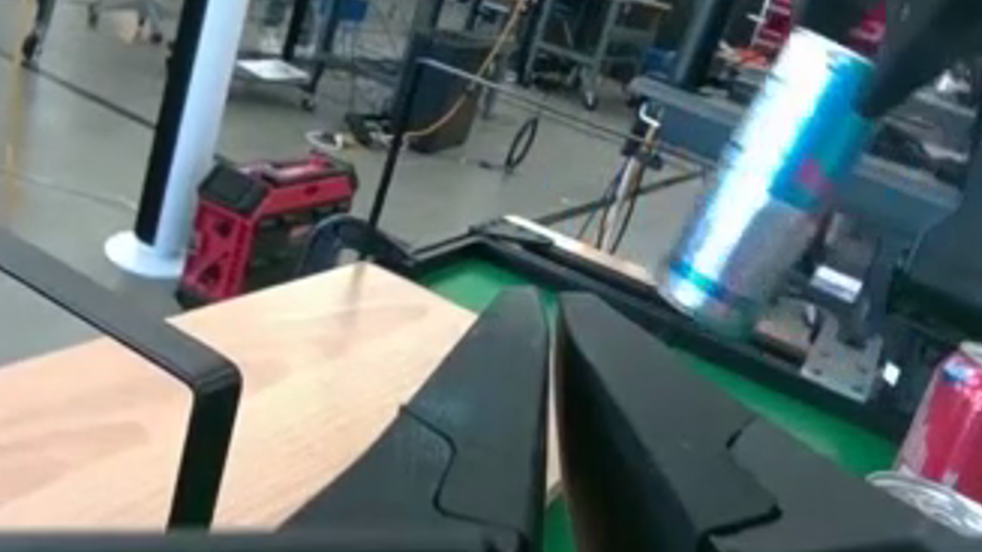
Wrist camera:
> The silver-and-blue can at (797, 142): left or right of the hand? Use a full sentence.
The lateral correction needed for the silver-and-blue can at (797, 142) is to the right.
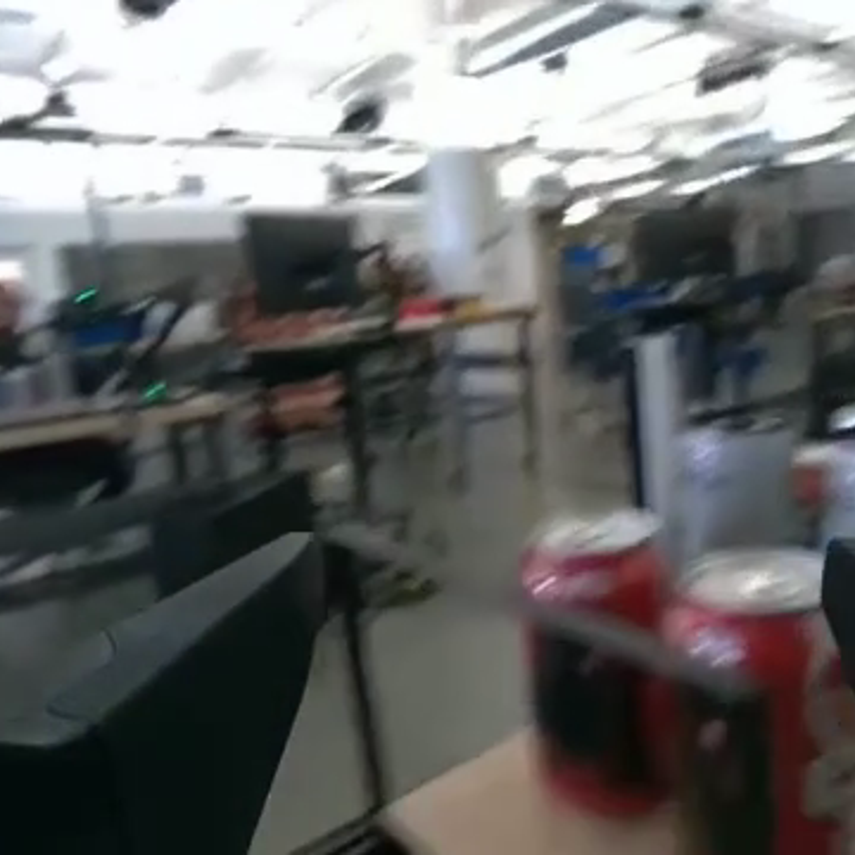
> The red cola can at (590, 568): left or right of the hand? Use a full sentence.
The lateral correction needed for the red cola can at (590, 568) is to the right.
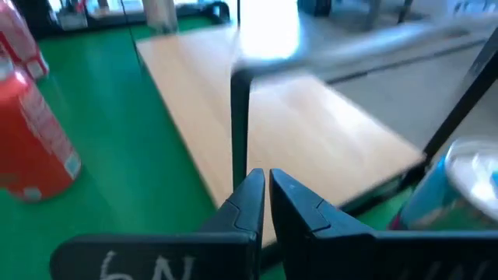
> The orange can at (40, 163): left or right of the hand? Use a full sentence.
The lateral correction needed for the orange can at (40, 163) is to the left.
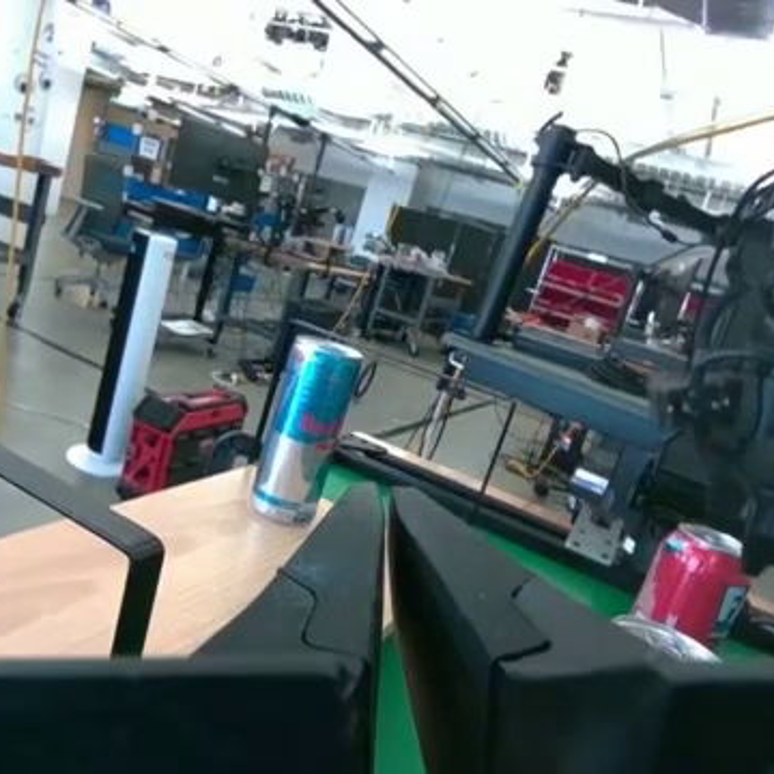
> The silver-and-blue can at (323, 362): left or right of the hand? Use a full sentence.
The lateral correction needed for the silver-and-blue can at (323, 362) is to the left.
